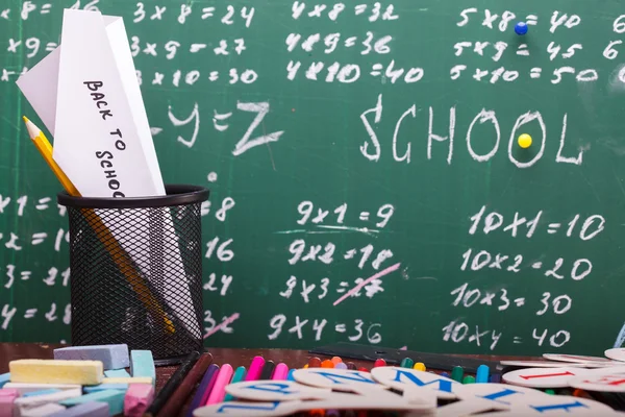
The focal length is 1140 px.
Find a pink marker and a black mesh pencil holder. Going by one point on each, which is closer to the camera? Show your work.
Pink marker: pixel (220, 385), depth ~ 60.4 cm
Black mesh pencil holder: pixel (139, 272), depth ~ 68.1 cm
Compare the depths: 60.4 < 68.1
Closer: pink marker
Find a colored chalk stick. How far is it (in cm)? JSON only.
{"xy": [56, 371], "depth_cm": 59.7}
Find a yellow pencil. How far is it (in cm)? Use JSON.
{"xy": [100, 228], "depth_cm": 68.1}
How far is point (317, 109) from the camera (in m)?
0.799
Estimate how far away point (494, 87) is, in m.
0.796
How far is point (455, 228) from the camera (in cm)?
80.4
